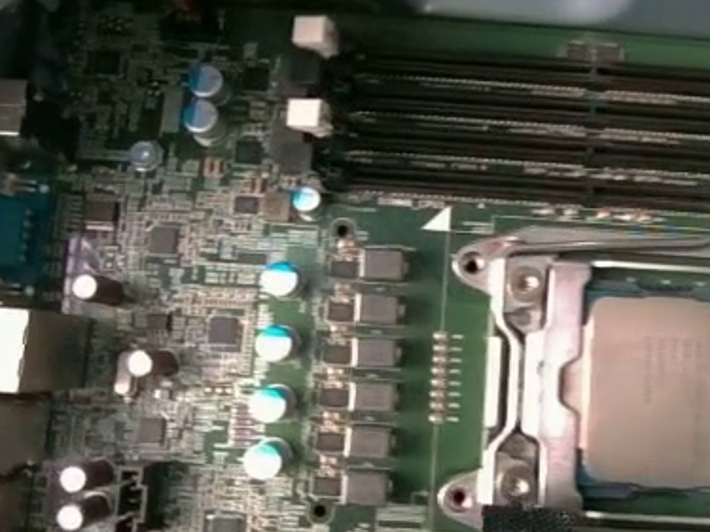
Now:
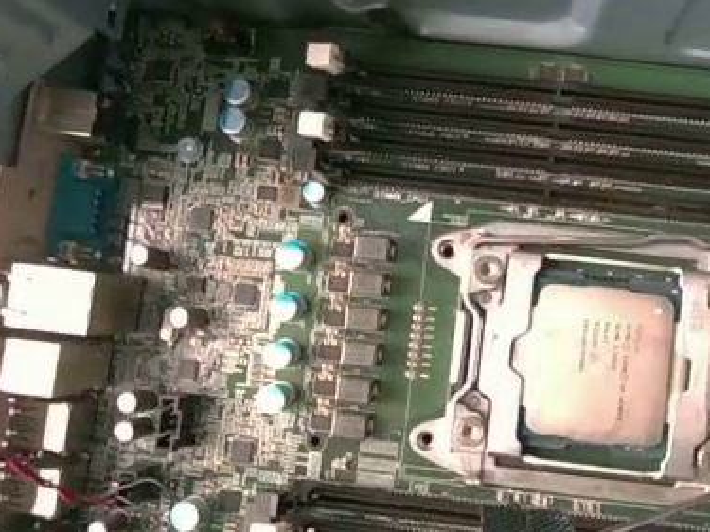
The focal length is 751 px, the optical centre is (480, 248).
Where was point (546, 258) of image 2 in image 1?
[593, 267]
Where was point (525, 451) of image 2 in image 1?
[585, 504]
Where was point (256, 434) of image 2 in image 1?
[243, 508]
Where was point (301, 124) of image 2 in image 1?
[292, 114]
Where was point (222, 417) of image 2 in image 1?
[198, 489]
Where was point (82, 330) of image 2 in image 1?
[10, 386]
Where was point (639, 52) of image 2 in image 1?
[682, 23]
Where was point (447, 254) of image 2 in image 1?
[472, 269]
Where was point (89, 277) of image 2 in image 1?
[20, 315]
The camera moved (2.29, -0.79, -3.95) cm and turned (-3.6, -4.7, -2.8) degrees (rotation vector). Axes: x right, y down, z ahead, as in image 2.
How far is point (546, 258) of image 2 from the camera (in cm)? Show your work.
Match in image 1: (593, 267)
Lens distortion: small
With the camera's turn undone = (593, 267) rotated by (3.6, 4.7, 2.8) degrees = (657, 227)
Shift in x = 657 - 546 = 111 px
Pixels from centre = 657 - 480 = 177 px
Depth = (focal length * move right - pixels from centre * move ahead) / shift = (751 * 2.29 - 177 * (-3.95)) / 111 = (1719.79 - (-699.15)) / 111 = 2418.94 / 111 = 21.8 cm
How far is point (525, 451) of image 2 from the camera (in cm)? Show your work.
Match in image 1: (585, 504)
Lens distortion: small
With the camera's turn undone = (585, 504) rotated by (3.6, 4.7, 2.8) degrees = (634, 462)
Shift in x = 634 - 525 = 109 px
Pixels from centre = 634 - 480 = 154 px
Depth = (focal length * move right - pixels from centre * move ahead) / shift = (751 * 2.29 - 154 * (-3.95)) / 109 = (1719.79 - (-608.3)) / 109 = 2328.09 / 109 = 21.4 cm
